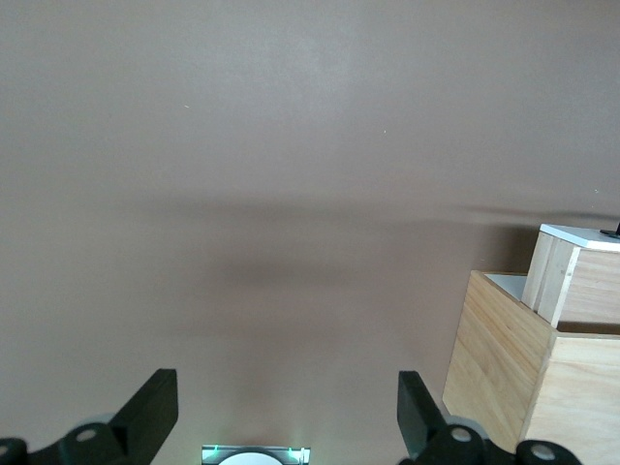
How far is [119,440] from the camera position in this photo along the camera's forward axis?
0.111 metres

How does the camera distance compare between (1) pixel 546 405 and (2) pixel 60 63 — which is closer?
(1) pixel 546 405

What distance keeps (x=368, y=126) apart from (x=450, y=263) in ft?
0.848

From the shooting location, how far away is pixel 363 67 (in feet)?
1.671

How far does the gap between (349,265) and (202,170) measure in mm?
262

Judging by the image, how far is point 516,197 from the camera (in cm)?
58.4

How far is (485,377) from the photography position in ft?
1.779

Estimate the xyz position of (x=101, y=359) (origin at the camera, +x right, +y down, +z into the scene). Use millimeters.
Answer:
(-346, 201, 609)

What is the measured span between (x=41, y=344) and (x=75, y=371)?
6.8 cm

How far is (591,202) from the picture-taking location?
1.957 feet

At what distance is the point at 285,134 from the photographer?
528 mm

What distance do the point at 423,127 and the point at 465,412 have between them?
1.464 ft

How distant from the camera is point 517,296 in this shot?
522 millimetres

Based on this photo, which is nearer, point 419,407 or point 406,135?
point 419,407

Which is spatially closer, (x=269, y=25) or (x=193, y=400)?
(x=269, y=25)

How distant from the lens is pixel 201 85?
0.501 m

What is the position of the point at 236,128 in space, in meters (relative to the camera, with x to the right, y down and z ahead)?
(-0.106, -0.150, 0.520)
